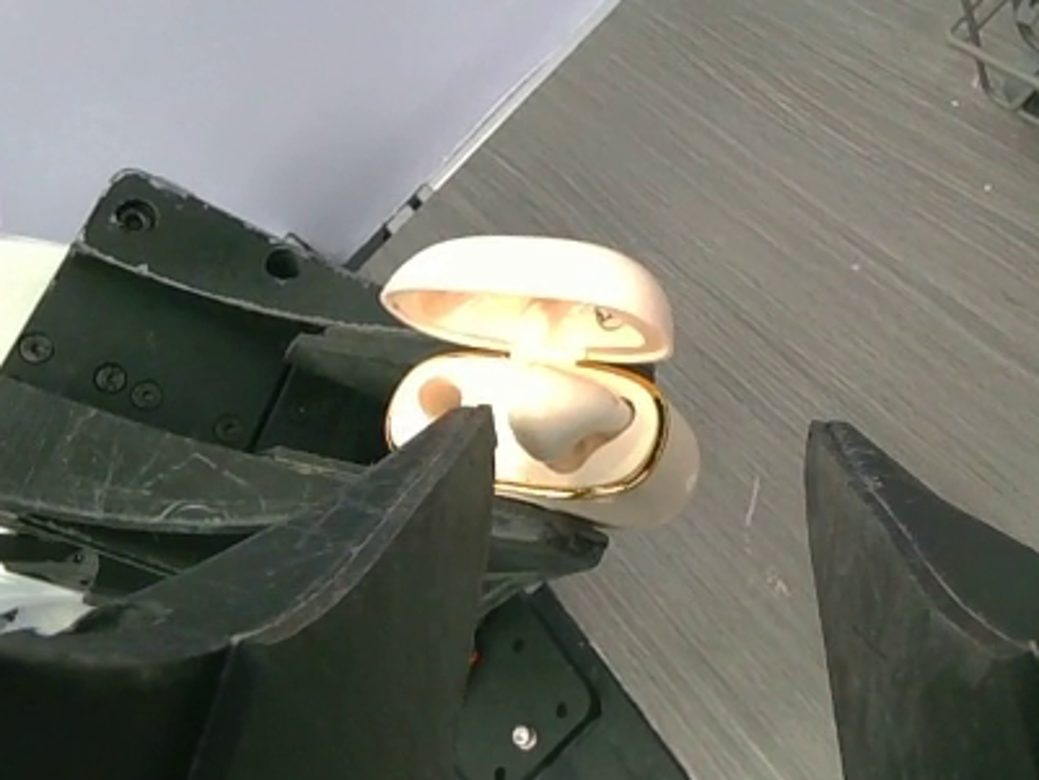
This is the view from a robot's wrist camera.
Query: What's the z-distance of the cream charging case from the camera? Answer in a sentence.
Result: The range from the camera to the cream charging case is 17cm.
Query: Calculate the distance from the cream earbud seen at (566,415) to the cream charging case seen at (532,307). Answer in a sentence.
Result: Measured in 3D, the distance from the cream earbud seen at (566,415) to the cream charging case seen at (532,307) is 2cm.
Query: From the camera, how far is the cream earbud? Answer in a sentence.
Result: The distance between the lens and the cream earbud is 16cm.
